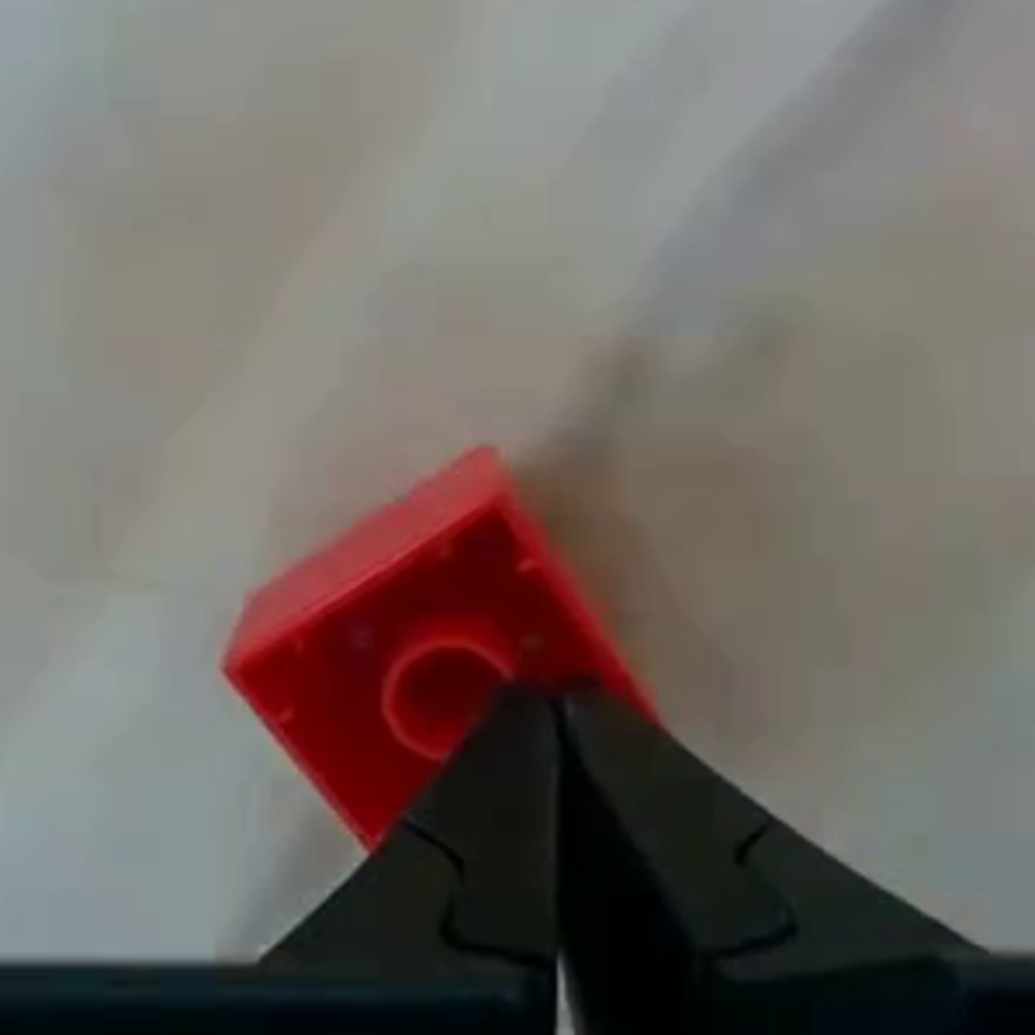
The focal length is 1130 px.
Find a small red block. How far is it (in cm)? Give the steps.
Location: (430, 680)
Opposite edges: (289, 753), (571, 578)
Apparent span = √((571 − 289)² + (753 − 578)²) = 332 px
True span ≈ 3.3 cm
Distance from the camera = focal length × true span / apparent span = 1130 × 3.3 / 332 = 11.2 cm
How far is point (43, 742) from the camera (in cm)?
13.0
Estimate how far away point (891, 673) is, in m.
0.13
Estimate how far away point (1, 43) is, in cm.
10.7
